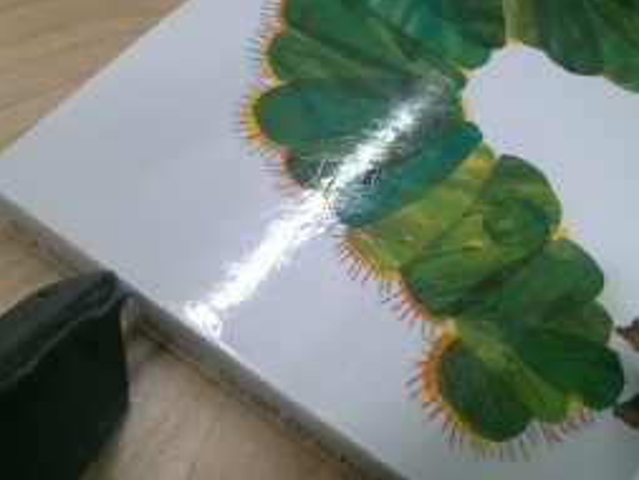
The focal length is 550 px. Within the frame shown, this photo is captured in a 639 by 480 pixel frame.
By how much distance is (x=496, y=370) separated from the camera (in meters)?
0.085

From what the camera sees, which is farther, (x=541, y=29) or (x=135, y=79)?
(x=541, y=29)

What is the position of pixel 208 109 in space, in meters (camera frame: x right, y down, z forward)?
(-0.020, -0.023, 0.098)

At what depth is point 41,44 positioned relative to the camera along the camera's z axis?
137mm

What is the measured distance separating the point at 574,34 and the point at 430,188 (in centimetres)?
7.0

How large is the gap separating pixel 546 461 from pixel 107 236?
0.245ft

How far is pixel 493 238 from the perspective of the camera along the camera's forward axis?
3.76 inches

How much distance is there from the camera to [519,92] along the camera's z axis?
0.116m

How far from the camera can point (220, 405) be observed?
10.0 centimetres

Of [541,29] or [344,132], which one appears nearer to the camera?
[344,132]

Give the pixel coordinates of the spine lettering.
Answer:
[301, 433]

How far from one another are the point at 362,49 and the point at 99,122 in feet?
0.173

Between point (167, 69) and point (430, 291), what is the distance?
61 mm

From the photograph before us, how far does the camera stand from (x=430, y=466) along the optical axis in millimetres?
77

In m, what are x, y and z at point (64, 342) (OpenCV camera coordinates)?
(-0.031, 0.013, 0.067)

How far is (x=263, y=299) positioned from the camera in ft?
0.274

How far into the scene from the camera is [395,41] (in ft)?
0.381

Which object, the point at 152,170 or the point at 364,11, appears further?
the point at 364,11
